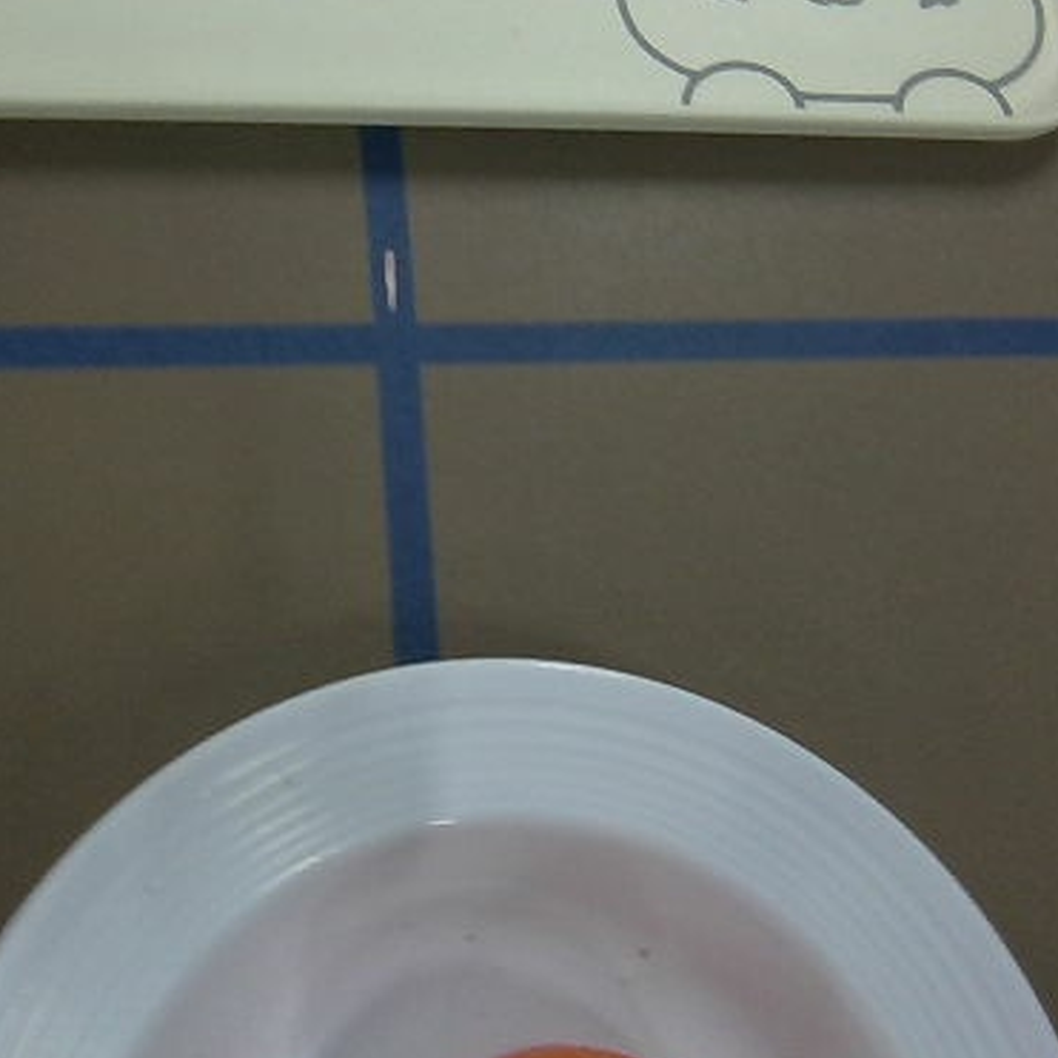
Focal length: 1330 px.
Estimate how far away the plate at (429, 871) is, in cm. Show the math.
True span ≈ 18.0 cm
Edge pixels: (15, 916), (982, 916)
Span in pixels = 982 − 15 = 967 px
Distance = focal length × true span / span in pixels = 1330 × 18.0 / 967 = 24.8 cm
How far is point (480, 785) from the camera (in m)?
0.25
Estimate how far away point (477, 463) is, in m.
0.30
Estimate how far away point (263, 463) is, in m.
0.30
